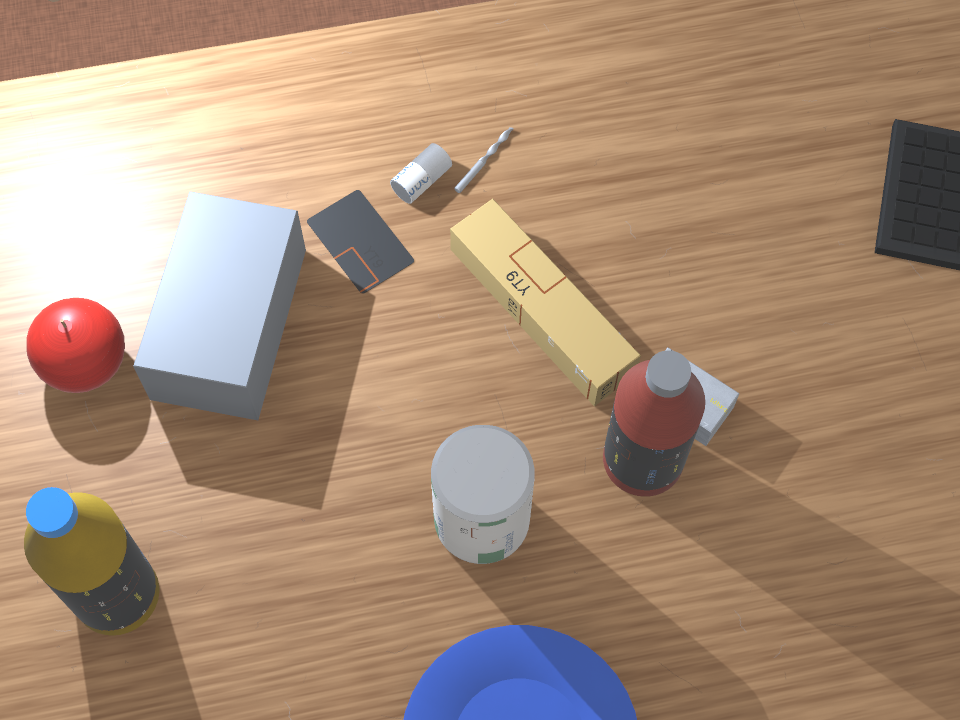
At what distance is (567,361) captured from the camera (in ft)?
3.933

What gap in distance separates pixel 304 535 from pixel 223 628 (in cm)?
9.3

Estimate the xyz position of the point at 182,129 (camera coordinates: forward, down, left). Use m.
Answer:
(1.318, -0.201, 0.259)

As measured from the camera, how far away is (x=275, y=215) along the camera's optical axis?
1206 millimetres

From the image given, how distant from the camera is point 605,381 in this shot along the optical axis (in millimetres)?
1181

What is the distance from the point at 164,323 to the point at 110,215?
0.166 meters

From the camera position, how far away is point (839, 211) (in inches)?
50.72

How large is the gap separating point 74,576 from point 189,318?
0.245 metres

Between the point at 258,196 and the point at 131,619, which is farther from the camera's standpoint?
the point at 258,196

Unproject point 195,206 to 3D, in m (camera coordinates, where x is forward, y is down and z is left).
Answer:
(1.209, -0.123, 0.227)

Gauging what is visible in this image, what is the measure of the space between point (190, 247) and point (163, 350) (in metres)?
0.090

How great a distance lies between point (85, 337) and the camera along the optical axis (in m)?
1.163

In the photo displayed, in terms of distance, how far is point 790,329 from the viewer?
124.2 cm

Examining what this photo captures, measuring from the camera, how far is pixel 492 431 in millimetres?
1086

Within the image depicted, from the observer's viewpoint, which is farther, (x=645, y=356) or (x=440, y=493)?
(x=645, y=356)

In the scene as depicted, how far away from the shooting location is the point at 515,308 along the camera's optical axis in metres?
1.224

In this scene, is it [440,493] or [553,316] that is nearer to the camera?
[440,493]
